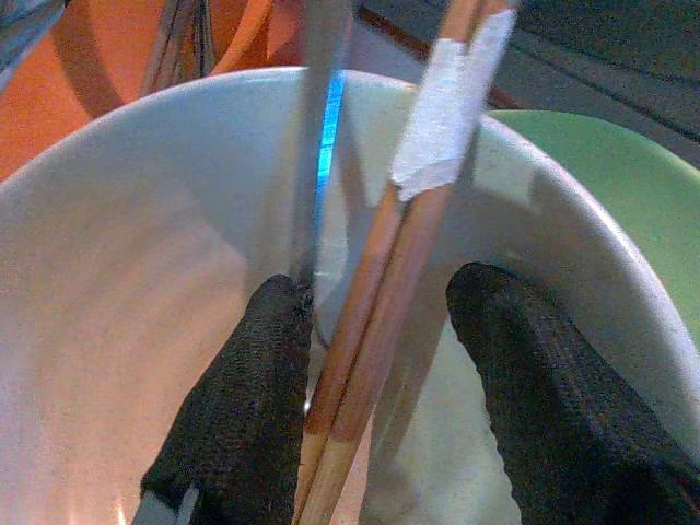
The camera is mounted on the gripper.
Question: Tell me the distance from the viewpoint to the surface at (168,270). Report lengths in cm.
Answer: 12.2 cm

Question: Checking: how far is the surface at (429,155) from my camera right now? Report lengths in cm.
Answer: 8.5 cm

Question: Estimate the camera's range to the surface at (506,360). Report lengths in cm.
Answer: 8.0 cm

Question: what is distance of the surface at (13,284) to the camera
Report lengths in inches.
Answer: 3.9 in

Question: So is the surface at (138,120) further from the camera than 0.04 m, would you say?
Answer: Yes

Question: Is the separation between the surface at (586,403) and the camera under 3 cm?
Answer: No

